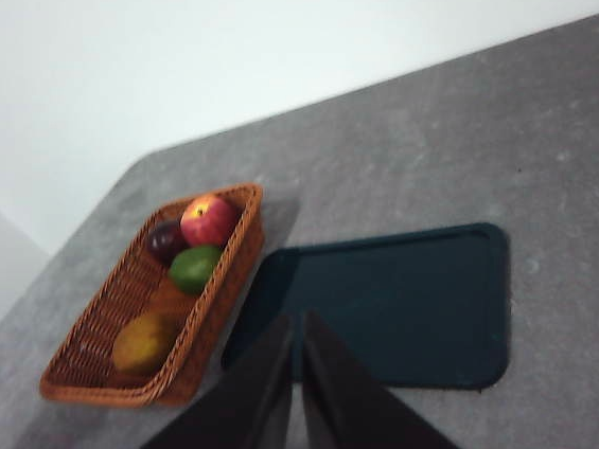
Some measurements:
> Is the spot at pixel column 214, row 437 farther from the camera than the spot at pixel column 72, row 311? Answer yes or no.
no
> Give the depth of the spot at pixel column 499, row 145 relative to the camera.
523 mm
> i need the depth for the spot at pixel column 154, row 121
975 mm
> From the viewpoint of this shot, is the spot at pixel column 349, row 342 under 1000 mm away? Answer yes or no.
yes
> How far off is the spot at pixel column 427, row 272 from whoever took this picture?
440 mm
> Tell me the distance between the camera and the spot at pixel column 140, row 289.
607 mm
